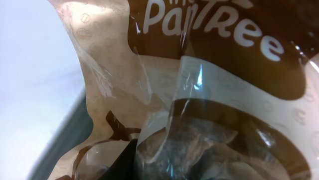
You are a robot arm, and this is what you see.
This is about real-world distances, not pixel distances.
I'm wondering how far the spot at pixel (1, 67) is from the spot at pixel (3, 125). 10.4 cm
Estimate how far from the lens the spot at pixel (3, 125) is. 28.7 cm
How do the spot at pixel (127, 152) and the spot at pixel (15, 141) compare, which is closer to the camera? The spot at pixel (127, 152)
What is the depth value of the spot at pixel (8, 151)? 27.9 cm
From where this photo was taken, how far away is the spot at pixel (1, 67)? 26.2 cm
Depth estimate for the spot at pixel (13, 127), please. 28.6 cm
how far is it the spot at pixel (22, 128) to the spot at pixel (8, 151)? 4.4 cm
